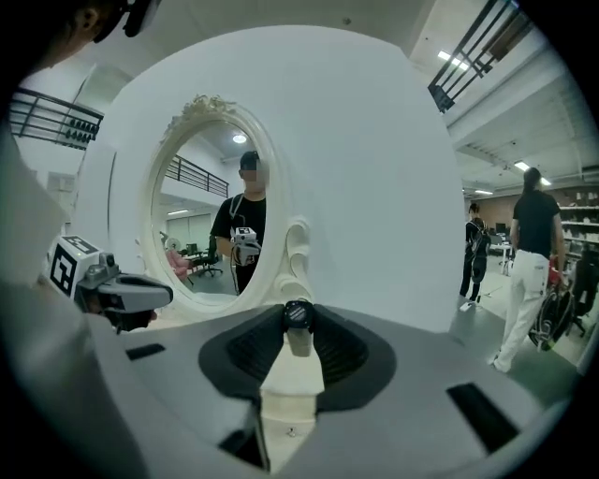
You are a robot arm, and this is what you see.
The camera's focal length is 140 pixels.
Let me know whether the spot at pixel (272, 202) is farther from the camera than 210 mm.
yes
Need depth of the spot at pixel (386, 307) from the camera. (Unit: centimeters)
About 32.8 cm from the camera.
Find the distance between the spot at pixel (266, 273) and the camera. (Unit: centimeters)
About 31.3 cm.
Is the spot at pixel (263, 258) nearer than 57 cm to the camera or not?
yes
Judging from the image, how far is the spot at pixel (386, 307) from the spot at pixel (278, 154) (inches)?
Around 18.7 in, point to point.
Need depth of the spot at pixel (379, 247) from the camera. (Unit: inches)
The depth is 12.3 in.
